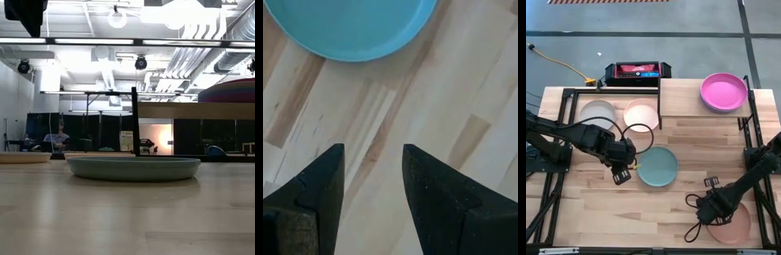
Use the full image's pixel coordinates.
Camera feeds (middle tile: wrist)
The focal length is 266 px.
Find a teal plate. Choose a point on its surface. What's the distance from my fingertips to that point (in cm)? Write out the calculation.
Where the fingertips would meet: at (377, 156), depth: about 11.0 cm
Teal plate: at (350, 6), depth: about 28.1 cm
Forward = object depth - fingertip depth = 28.1 - 11.0 = 17.1 cm
Right of the fingertips: about -1.2 cm
Down from the fingertips: about -13.0 cm
Distance = sqrt(forward^2 + right^2 + down^2) = sqrt(17.1^2 + (-1.2)^2 + (-13.0)^2) = 21.5 cm
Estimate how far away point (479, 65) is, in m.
0.31
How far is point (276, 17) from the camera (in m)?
0.26
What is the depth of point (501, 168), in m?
0.33
